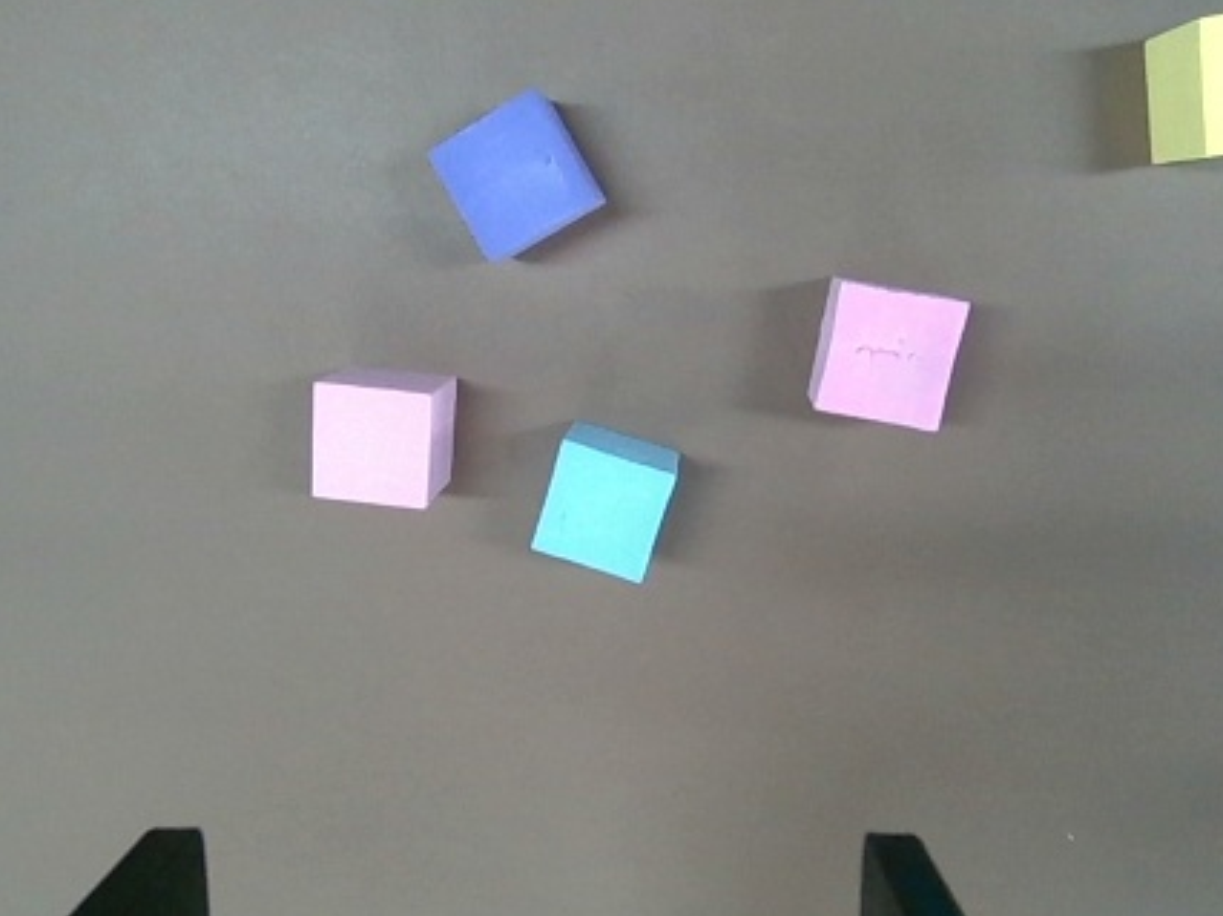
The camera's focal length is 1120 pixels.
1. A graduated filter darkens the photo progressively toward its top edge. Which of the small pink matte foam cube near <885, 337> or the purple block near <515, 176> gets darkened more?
the purple block
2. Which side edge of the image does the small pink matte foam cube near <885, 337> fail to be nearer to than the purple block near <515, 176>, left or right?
left
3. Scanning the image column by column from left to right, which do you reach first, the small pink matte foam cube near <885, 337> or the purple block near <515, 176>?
the purple block
